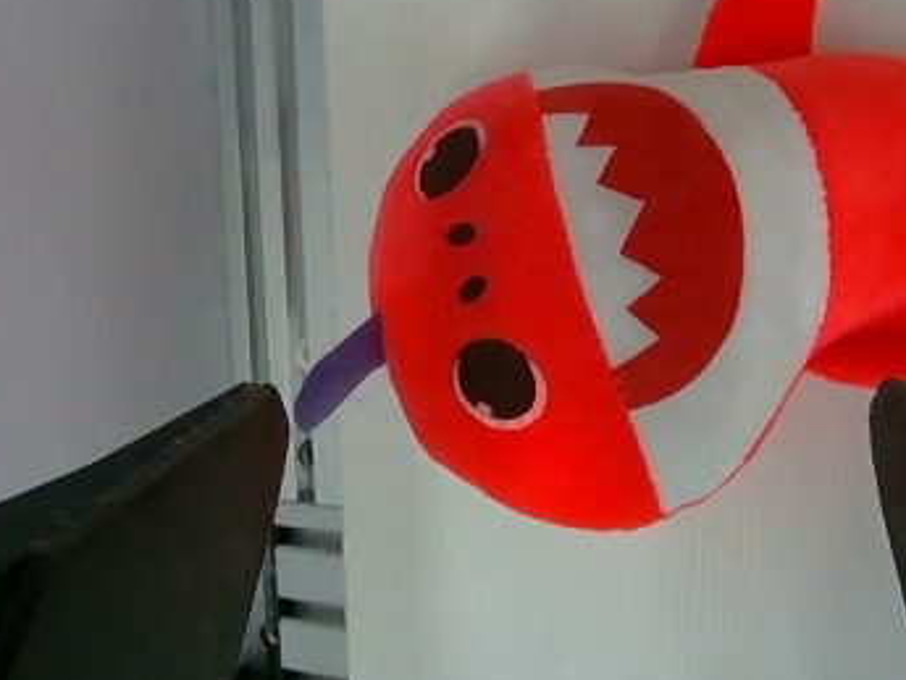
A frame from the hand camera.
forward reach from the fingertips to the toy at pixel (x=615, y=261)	6.6cm
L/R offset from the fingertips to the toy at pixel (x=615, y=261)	right by 0.9cm
